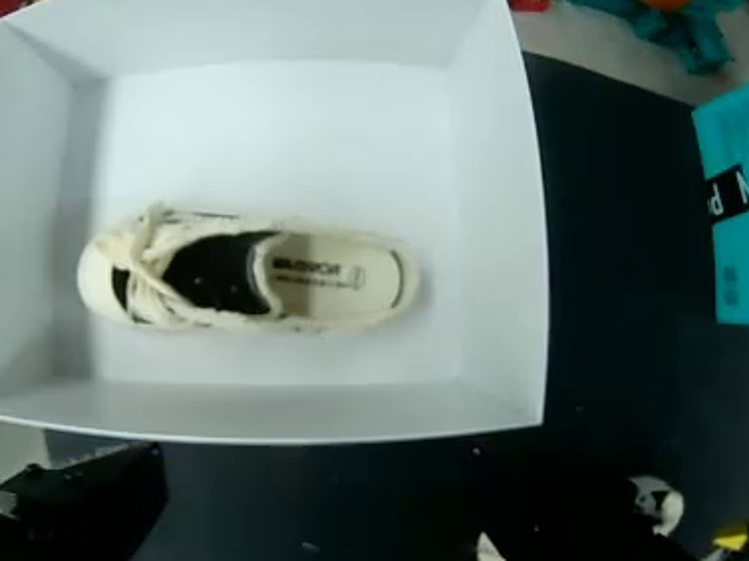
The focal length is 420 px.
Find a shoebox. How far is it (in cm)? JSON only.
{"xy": [344, 92], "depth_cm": 34.3}
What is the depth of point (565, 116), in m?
0.35
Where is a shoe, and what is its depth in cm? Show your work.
Position in the image: (171, 271)
Endpoints: (240, 330), (254, 219)
Apparent size = √((254 - 240)² + (330 - 219)²) = 112 px
Actual size ≈ 7.3 cm
Depth = focal length × actual size / apparent size = 420 × 7.3 / 112 = 27.4 cm
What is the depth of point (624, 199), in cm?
35.0
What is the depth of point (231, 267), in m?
0.27
